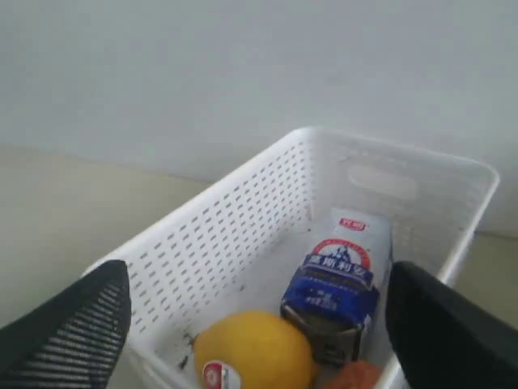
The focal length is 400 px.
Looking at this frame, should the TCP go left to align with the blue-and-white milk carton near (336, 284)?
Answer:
No.
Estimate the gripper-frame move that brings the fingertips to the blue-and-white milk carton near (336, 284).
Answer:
You'd move 46 mm to the right, 64 mm down and 91 mm forward.
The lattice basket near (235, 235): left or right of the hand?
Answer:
I'd say left.
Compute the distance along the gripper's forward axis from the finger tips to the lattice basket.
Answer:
The lattice basket is 151 mm ahead.
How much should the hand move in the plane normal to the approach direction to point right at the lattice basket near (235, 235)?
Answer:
The sideways and vertical offset from the gripper's axis to the lattice basket near (235, 235) is 13 mm to the left and 65 mm down.
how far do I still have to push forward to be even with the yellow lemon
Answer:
The yellow lemon: 55 mm.
